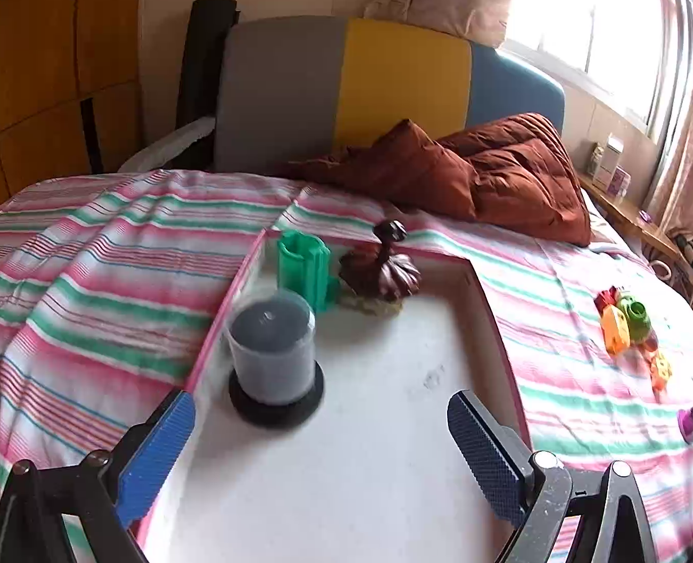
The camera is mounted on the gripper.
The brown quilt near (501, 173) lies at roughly 427 millimetres from the camera.
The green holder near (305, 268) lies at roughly 199 millimetres from the camera.
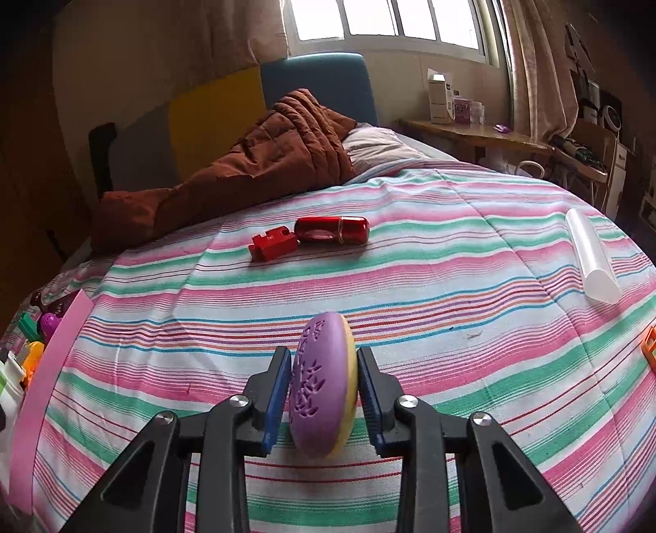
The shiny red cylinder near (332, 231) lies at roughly 230 millimetres from the camera.
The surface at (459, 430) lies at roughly 65 millimetres from the camera.
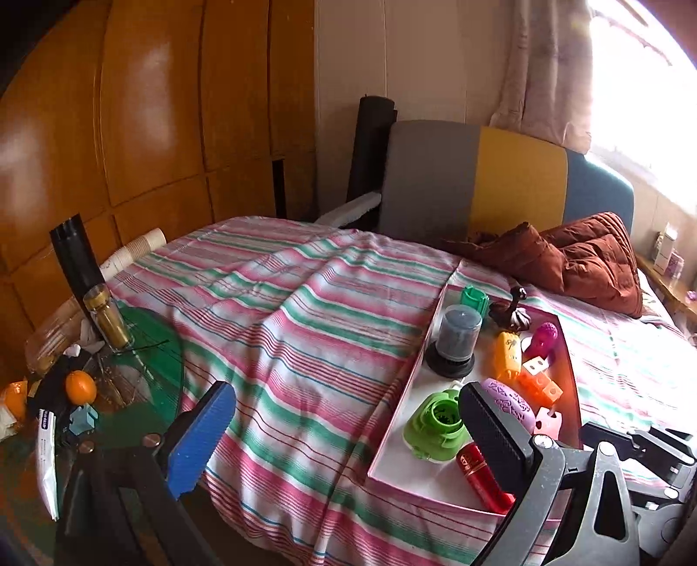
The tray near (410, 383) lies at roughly 240 millimetres from the camera.
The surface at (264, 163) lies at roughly 1042 millimetres from the camera.
